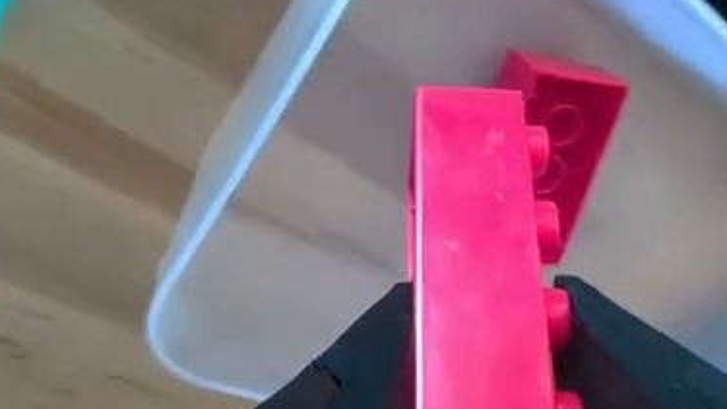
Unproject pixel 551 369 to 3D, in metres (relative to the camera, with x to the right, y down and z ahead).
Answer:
(0.028, 0.024, 0.090)

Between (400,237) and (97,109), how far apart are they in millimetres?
103

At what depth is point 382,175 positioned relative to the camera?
0.21m

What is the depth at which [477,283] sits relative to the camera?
0.09m

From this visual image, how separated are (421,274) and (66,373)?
0.581 feet

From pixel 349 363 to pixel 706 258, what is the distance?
235 millimetres

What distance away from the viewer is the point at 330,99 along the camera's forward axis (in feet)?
0.63

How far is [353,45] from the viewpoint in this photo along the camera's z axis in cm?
18.4

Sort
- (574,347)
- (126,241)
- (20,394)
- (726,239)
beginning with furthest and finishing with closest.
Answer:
1. (726,239)
2. (20,394)
3. (126,241)
4. (574,347)

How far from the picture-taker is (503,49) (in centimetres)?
19.0

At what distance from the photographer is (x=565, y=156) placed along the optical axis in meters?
0.19

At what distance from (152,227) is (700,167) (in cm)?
19.9

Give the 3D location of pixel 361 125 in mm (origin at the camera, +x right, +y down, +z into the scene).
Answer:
(0, -25, 197)

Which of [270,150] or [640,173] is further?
[640,173]

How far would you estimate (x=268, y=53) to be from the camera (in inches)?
6.99

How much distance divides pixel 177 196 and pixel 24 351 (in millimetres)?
75

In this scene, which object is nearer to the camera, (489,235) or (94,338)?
(489,235)

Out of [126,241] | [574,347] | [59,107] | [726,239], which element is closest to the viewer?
[574,347]

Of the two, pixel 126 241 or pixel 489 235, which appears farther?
pixel 126 241

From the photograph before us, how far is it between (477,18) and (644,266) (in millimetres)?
135

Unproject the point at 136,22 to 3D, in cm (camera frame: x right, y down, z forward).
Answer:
(-5.9, -4.8, 17.0)

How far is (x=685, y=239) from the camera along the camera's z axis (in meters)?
0.25

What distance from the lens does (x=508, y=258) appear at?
0.297ft
